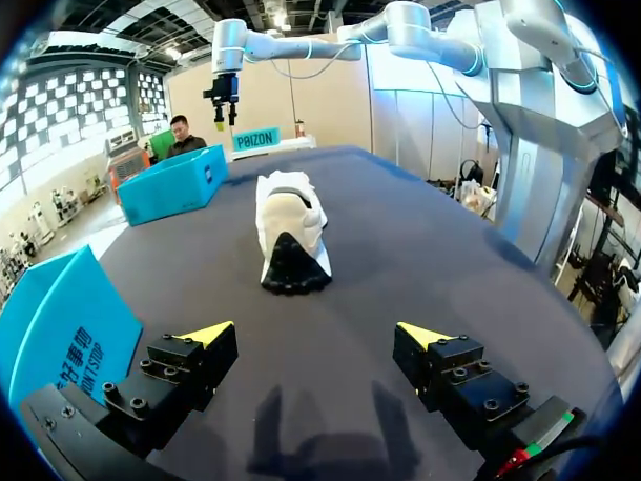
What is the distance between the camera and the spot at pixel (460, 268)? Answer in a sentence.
The camera is 28.1 centimetres from the spot at pixel (460, 268).

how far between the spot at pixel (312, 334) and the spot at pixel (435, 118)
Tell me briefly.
Around 278.5 centimetres.

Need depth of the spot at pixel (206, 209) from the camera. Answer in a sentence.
I'd say 54.9 centimetres.

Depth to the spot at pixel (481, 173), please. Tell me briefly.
Maybe 210.4 centimetres.

